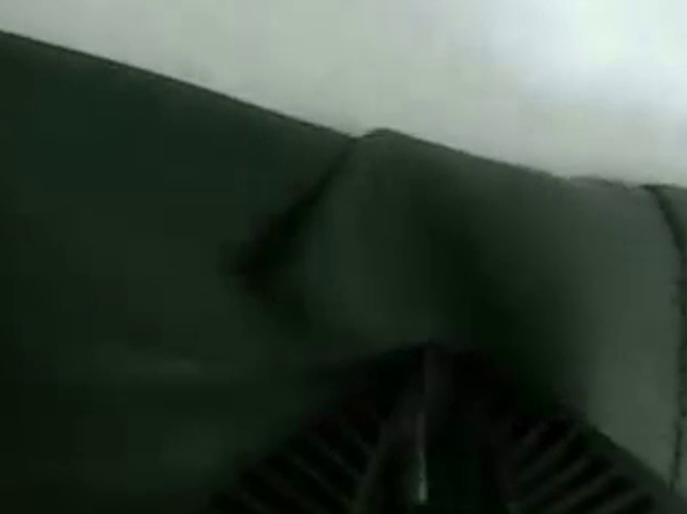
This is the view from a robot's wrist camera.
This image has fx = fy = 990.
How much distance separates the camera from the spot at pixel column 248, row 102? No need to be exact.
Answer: Around 132 mm.
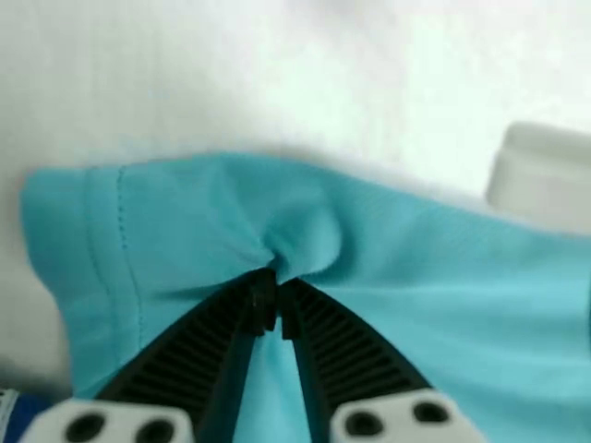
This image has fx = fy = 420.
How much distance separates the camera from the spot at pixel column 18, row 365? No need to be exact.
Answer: Around 145 mm.
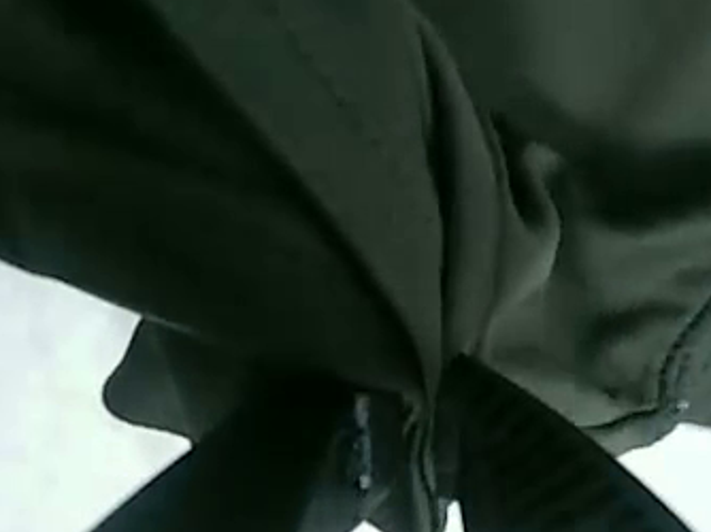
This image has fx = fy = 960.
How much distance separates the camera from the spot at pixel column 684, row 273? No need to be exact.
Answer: Around 179 mm.
